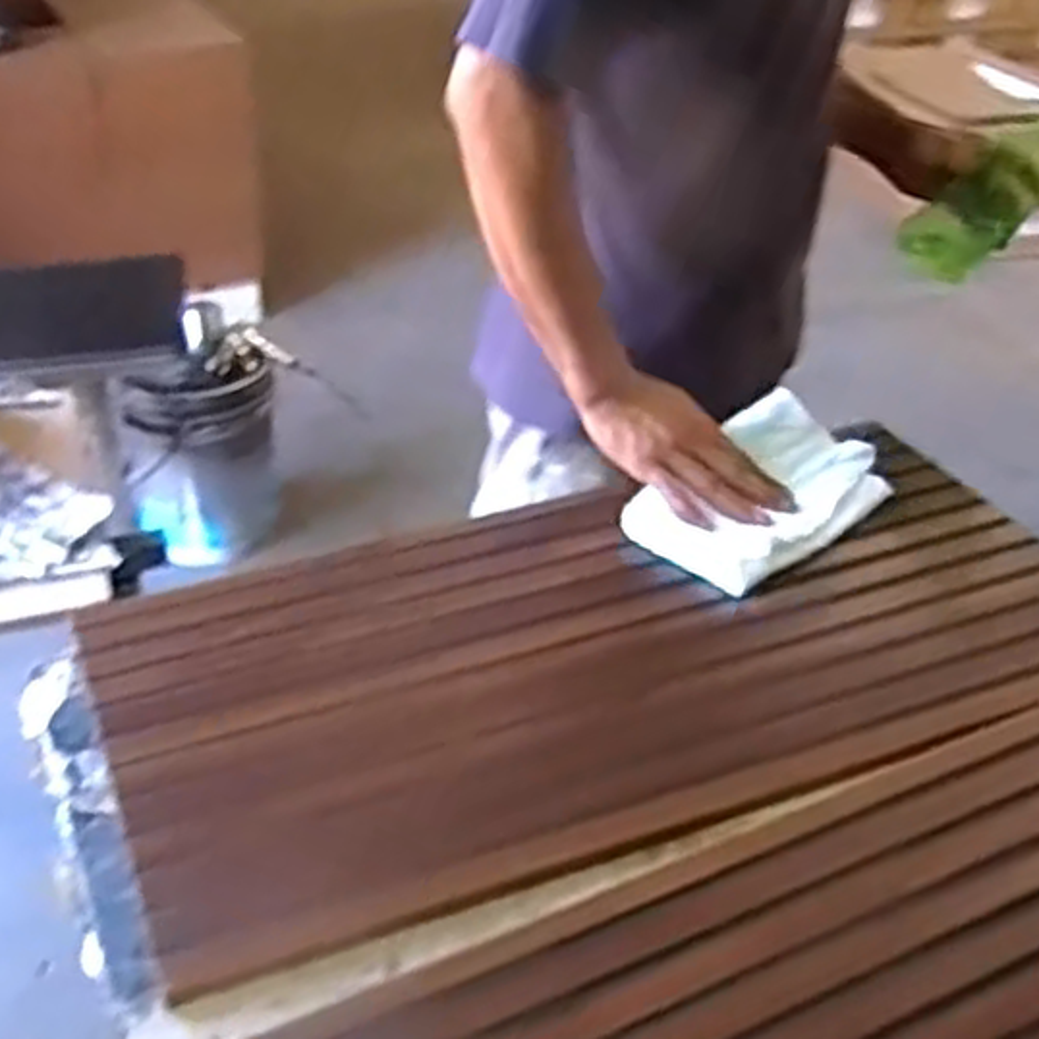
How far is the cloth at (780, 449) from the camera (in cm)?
106.4
